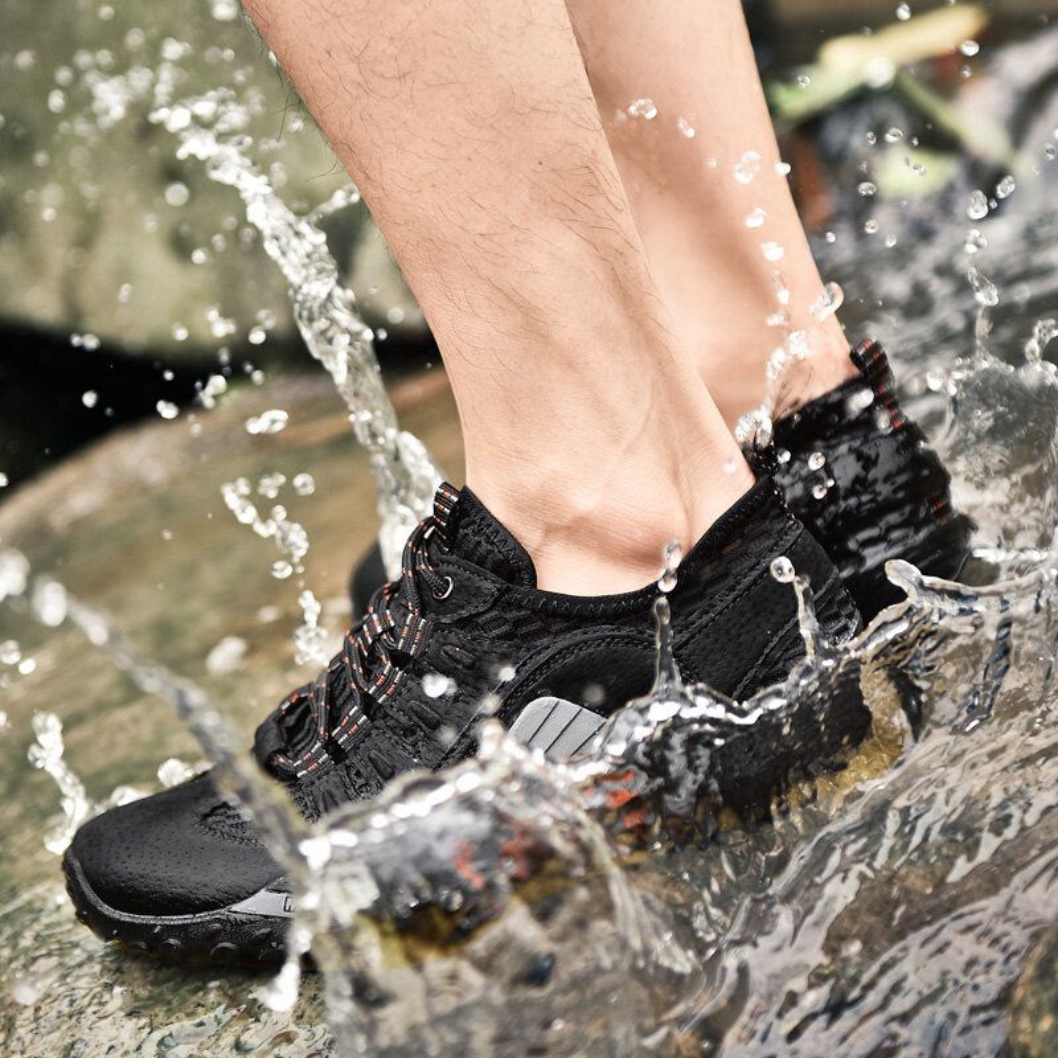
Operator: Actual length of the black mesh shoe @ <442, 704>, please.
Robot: It's about 10.6 in long.
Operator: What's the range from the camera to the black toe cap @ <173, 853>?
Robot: I'd say 24.6 in.
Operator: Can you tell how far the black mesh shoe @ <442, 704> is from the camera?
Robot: Around 24.0 in.
